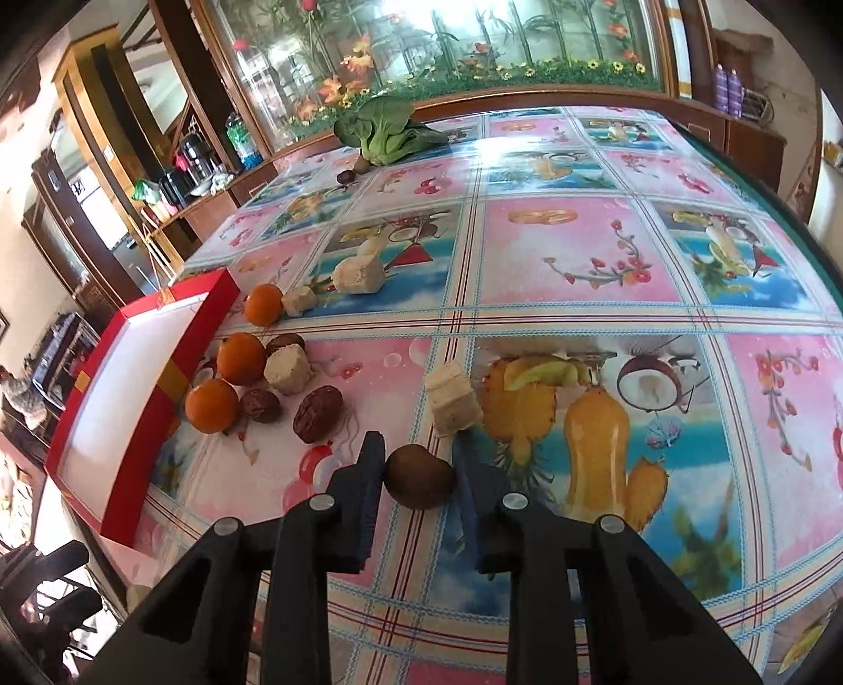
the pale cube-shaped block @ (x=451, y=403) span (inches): 1.1
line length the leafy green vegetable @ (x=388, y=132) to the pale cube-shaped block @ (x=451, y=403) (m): 0.413
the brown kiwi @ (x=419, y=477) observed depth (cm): 10.6
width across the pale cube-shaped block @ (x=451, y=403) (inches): 0.7
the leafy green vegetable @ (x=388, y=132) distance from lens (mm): 367
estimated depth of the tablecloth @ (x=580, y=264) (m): 0.176
